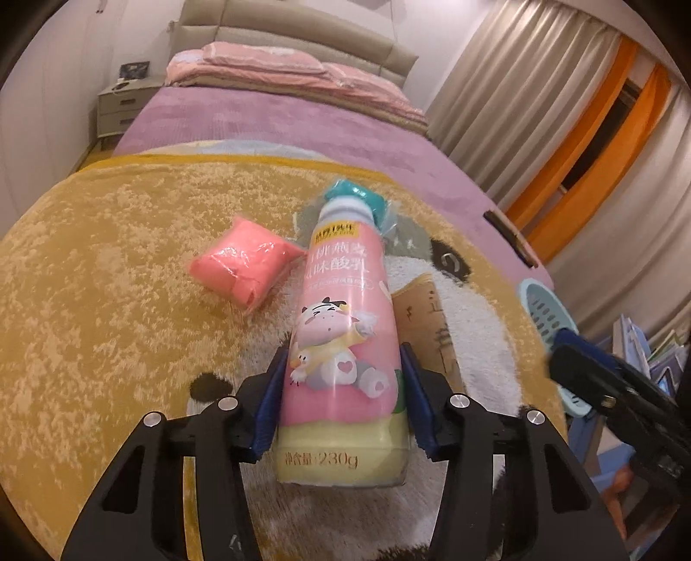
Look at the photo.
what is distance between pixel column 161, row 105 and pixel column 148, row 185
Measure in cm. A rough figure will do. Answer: About 94 cm.
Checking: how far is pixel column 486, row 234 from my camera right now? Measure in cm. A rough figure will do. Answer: About 93 cm.
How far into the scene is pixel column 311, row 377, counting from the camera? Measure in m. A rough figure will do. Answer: About 0.09 m.
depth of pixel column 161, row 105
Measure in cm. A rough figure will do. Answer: About 64 cm.
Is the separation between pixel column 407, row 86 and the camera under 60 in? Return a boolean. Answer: False
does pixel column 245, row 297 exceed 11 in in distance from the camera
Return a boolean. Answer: False
